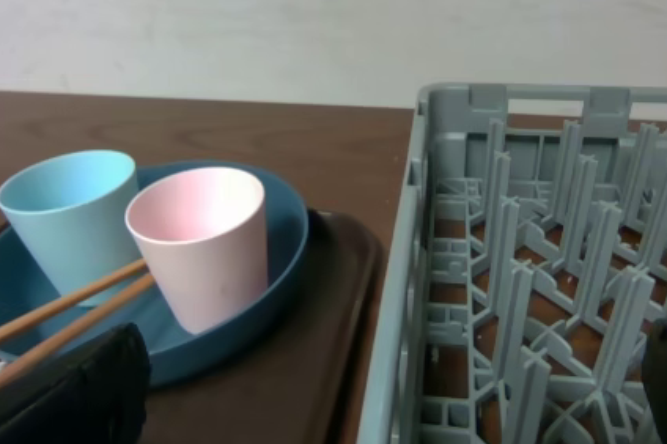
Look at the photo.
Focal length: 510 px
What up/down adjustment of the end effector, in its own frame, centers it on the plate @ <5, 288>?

down: 11.7 cm

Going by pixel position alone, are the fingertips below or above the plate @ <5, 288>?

below

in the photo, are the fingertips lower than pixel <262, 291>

yes

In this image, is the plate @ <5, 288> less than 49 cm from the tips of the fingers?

yes

